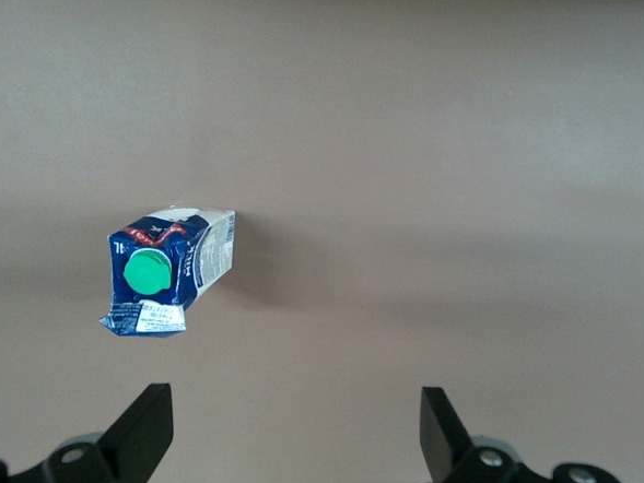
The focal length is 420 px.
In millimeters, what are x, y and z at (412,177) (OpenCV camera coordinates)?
(106, -75, 492)

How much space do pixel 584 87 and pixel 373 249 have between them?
0.999 ft

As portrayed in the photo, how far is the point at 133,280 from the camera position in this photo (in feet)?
1.01

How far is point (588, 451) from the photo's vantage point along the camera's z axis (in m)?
0.58

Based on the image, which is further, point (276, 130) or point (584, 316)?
point (584, 316)

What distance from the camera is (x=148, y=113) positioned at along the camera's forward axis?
0.47 meters

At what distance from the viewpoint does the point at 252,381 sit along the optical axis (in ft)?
1.77

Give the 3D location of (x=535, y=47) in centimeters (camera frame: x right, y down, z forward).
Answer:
(23.8, -21.7, 46.6)

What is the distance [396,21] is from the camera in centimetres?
45.6

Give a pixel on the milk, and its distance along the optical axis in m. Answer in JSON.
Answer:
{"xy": [168, 271], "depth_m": 0.305}

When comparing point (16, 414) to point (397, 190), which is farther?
point (16, 414)

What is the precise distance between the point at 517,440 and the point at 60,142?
2.251 feet

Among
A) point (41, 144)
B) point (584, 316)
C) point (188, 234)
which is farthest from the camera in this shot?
point (584, 316)

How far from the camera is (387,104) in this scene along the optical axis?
474 millimetres

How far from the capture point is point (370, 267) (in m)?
0.51

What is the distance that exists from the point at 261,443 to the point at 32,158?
445 mm

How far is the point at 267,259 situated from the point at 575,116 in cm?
39.7

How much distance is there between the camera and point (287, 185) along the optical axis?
490 mm
